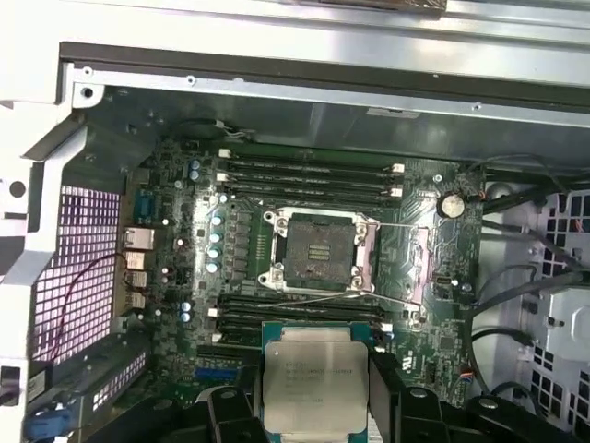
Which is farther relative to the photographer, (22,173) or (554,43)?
(554,43)

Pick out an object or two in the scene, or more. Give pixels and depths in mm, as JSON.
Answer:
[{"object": "socket", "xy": [318, 251], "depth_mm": 323}, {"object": "cpu", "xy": [314, 385], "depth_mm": 151}]

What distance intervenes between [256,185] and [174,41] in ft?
0.526

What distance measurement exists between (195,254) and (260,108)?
0.508 feet

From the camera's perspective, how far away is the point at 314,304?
1.068 ft

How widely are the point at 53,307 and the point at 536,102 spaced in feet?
0.919

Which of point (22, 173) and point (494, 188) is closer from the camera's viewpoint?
point (22, 173)

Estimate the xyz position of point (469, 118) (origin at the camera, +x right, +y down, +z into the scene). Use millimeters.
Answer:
(89, -55, 184)

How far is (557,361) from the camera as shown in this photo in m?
0.306

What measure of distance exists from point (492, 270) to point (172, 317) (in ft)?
0.977

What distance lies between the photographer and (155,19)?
34.1 cm

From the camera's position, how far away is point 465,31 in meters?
0.345

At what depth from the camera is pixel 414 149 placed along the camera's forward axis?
0.302 metres

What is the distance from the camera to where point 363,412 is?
0.151 m

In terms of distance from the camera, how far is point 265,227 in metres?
0.325

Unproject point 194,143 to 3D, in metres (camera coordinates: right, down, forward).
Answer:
(-0.088, -0.074, 0.324)

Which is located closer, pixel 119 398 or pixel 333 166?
pixel 119 398

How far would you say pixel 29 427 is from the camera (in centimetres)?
18.1
